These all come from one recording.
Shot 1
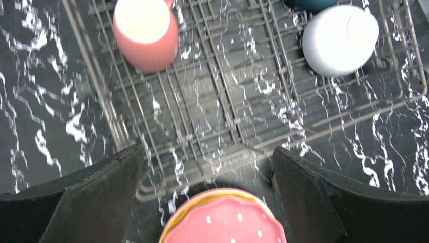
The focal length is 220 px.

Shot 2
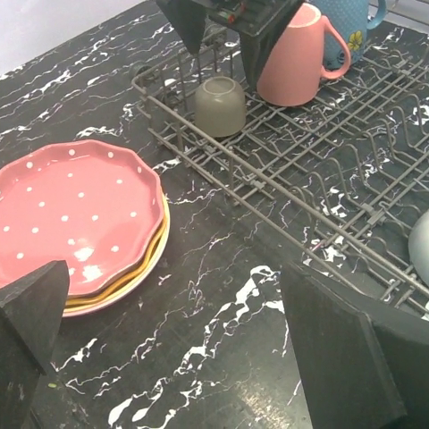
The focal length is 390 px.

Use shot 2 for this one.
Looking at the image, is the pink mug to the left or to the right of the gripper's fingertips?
right

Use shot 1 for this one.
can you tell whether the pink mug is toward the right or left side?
left

